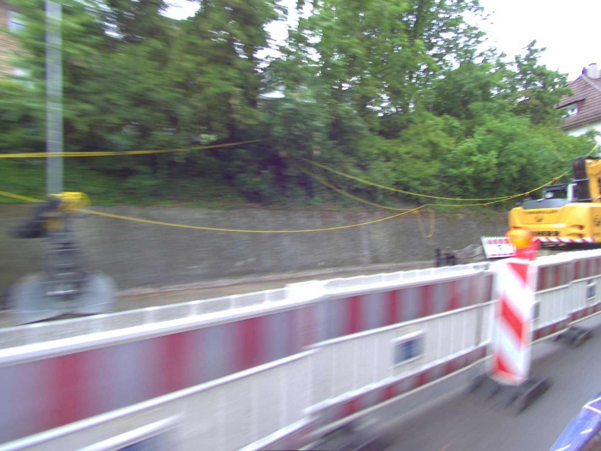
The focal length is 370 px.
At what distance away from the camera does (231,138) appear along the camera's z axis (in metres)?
12.2

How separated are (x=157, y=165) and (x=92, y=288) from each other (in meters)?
4.15

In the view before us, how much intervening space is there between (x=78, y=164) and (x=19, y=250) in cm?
229

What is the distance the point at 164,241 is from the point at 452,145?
14.8 meters

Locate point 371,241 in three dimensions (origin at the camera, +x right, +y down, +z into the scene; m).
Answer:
(2.66, 0.56, 14.02)

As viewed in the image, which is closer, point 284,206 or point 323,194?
point 284,206

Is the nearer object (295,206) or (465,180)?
(295,206)

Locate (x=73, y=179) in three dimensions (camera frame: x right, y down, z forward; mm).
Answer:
(-5289, -1032, 8628)

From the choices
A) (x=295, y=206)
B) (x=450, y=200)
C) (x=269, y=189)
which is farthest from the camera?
(x=450, y=200)

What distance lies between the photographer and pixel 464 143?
1731 centimetres

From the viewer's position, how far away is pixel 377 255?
14063 mm

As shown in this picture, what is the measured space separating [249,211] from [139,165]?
11.0 ft

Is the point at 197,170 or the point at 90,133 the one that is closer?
the point at 90,133

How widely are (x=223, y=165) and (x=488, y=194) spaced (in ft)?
45.0

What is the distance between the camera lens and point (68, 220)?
8.29m

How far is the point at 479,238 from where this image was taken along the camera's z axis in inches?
687

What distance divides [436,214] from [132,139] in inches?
491

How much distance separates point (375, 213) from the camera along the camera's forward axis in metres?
14.4

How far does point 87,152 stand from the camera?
8026mm

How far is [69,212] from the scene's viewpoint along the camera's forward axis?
6.99 meters

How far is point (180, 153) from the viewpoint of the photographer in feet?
31.5

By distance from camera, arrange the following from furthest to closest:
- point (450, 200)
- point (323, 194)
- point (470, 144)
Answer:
point (470, 144)
point (450, 200)
point (323, 194)

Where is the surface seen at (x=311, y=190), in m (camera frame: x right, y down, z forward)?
(0.40, -1.20, 13.16)
